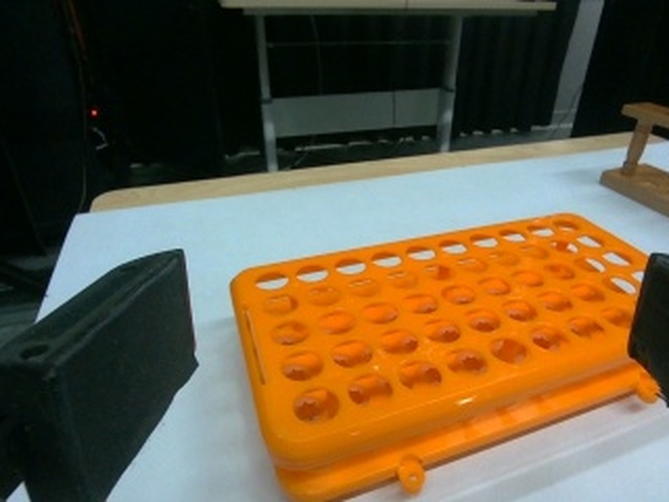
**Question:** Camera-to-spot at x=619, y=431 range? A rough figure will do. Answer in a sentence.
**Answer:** It's roughly 218 millimeters from the lens.

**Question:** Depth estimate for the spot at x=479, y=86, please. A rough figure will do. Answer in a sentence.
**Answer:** That's 2366 millimeters.

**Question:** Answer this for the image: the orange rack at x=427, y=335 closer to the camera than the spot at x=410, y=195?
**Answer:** yes

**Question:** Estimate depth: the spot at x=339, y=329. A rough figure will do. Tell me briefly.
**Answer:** Somewhere near 223 millimeters.

